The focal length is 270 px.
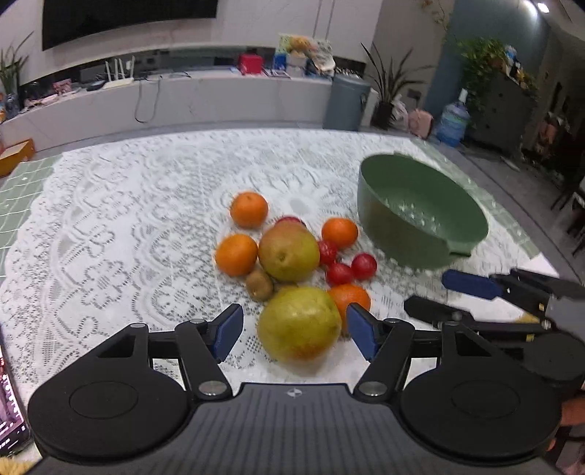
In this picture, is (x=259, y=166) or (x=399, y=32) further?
(x=399, y=32)

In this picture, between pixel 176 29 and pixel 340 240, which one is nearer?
pixel 340 240

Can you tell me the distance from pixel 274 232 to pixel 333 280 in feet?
0.27

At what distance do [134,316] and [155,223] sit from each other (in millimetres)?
135

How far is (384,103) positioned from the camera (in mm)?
1893

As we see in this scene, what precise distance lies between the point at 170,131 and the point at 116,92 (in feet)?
1.50

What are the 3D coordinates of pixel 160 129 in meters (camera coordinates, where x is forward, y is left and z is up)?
(1.432, 0.817, 0.700)

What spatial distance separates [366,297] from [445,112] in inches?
104.05

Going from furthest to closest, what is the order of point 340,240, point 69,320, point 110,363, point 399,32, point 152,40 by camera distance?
point 399,32 → point 152,40 → point 340,240 → point 69,320 → point 110,363

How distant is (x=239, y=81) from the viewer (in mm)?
1439

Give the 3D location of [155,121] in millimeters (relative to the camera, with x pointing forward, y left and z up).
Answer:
(1423, 858, 764)

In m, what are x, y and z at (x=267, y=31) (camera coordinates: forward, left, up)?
(1.440, 0.181, 1.441)

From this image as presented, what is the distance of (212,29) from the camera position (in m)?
1.31

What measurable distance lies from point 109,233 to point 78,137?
64.76 inches

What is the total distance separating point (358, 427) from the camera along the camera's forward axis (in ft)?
0.15

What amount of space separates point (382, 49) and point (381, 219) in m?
2.18

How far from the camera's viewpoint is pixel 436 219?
0.41m

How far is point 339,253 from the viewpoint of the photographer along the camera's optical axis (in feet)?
1.11

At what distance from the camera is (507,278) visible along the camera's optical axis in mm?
169

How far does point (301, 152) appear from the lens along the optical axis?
0.52 metres

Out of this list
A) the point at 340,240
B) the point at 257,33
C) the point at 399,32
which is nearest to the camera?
the point at 340,240

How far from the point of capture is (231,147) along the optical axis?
494 millimetres

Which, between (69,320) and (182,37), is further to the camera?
(182,37)
